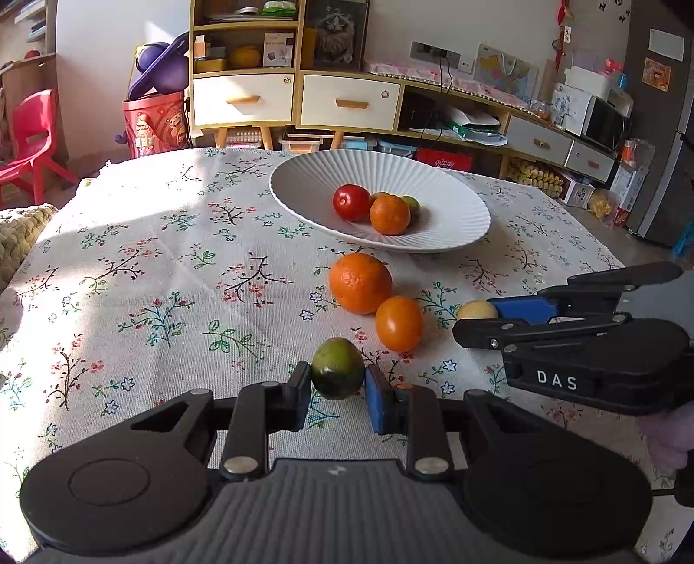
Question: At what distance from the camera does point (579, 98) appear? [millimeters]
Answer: roughly 1085 millimeters

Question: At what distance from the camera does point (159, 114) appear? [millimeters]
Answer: roughly 908 millimeters

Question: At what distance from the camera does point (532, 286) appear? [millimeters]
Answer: roughly 275 millimeters

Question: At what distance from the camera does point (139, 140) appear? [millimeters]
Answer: roughly 936 millimeters

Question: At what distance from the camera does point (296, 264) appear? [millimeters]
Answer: roughly 252 millimeters

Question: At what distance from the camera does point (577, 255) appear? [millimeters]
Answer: roughly 348 millimeters

